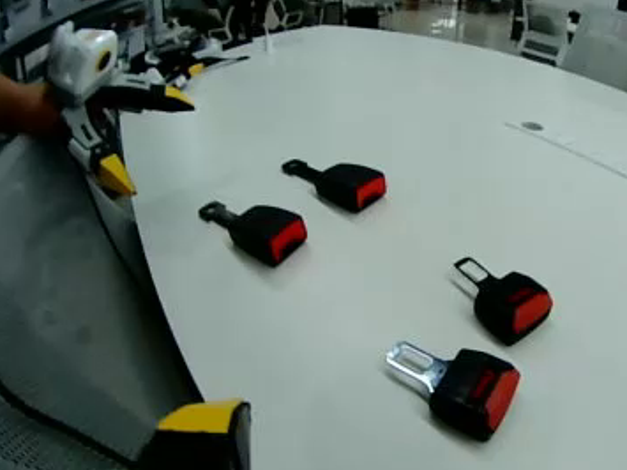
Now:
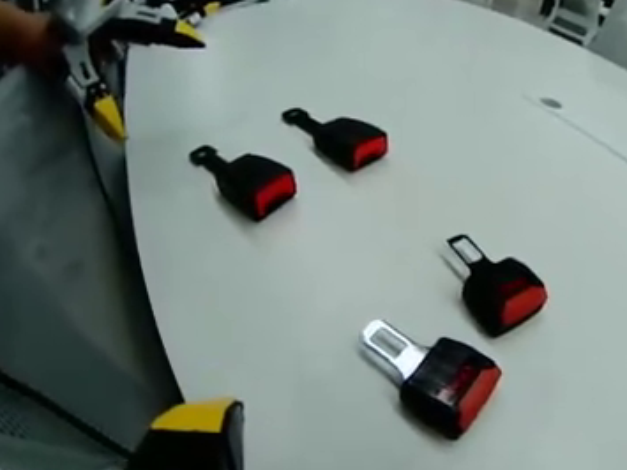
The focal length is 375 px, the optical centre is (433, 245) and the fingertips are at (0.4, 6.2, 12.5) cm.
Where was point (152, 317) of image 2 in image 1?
[183, 363]
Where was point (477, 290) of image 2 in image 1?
[487, 305]
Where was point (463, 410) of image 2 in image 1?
[490, 412]
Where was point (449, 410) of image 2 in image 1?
[477, 414]
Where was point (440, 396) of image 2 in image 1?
[466, 402]
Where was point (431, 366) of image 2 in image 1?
[455, 376]
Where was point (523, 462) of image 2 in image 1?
[551, 456]
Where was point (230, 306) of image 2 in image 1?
[256, 348]
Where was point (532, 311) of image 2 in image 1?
[541, 317]
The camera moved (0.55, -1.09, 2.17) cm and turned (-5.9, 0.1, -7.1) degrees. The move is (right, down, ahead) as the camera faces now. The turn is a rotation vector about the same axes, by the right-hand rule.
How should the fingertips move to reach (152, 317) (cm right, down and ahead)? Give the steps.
Match in image 1: (183, 363)
Lens distortion: too large to triangulate
Depth by eye ≈ 22.7 cm
Right of the camera ≈ -21.8 cm
Down from the camera ≈ 5.6 cm
Offset = (right, down, depth) − fingertips = (-21.8, 5.6, 22.7) − (0.4, 6.2, 12.5) = (-22.2, -0.6, 10.2) cm
Between the fingers? no
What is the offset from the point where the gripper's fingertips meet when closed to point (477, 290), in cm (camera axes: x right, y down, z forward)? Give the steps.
Match in image 1: (487, 305)
Lens distortion: small
Corrected for the turn = (487, 305) rotated by (5.9, -0.1, 7.1) degrees = (480, 272)
Disparity in y = 272 − 290 = -18 px
Pixels from centre = 272 − 245 = 27 px
Depth = (focal length × move down − pixels from centre × move ahead) / disparity = (375 × (-1.09) − 27 × 2.17) / (-18) = (-408.75 − 58.59) / (-18) = -467.34 / (-18) = 26.0 cm
Right of the camera = (x − centre x) × depth / focal length = (477 − 433) × 26.0 / 375 = 3.1 cm
Down from the camera = (y − centre y) × depth / focal length = (290 − 245) × 26.0 / 375 = 3.1 cm
Offset = (right, down, depth) − fingertips = (3.1, 3.1, 26.0) − (0.4, 6.2, 12.5) = (2.7, -3.1, 13.5) cm
Between the fingers? no
